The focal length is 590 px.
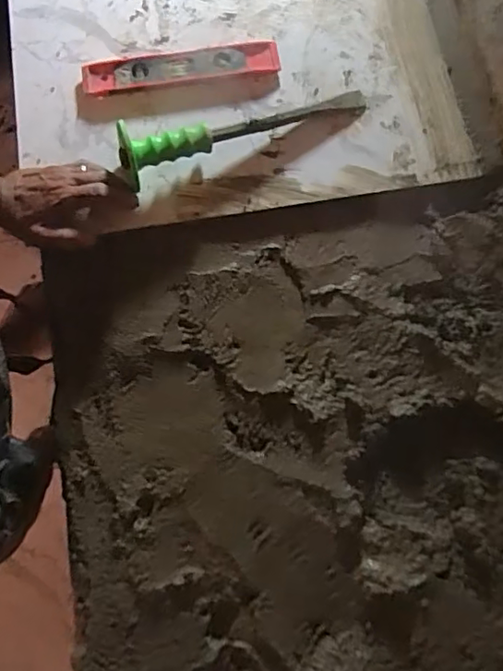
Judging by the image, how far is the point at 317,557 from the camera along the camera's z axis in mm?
621

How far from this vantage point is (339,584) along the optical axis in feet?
2.032

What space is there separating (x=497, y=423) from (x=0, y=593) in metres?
1.034

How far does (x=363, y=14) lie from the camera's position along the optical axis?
65.9 cm

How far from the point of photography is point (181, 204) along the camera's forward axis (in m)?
0.623

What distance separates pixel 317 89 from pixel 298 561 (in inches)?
18.78

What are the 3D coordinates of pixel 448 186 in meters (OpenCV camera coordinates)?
(0.213, -0.167, 0.653)

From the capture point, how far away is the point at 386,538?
2.053 feet

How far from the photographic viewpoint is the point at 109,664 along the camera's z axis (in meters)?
0.602

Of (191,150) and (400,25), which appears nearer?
(191,150)

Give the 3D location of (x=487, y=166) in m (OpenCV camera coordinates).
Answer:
(0.260, -0.192, 0.659)

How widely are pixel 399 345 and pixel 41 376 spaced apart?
2.911 ft

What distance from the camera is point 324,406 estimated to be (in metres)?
0.631

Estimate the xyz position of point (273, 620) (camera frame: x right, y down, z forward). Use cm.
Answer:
(1.4, 23.6, 61.6)

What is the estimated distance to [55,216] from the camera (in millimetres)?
613

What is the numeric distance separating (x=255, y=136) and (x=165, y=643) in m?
0.484

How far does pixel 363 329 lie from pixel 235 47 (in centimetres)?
34.0

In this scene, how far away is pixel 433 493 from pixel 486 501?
50 millimetres

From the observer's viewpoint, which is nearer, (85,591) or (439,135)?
(85,591)

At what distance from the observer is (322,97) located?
0.647 metres
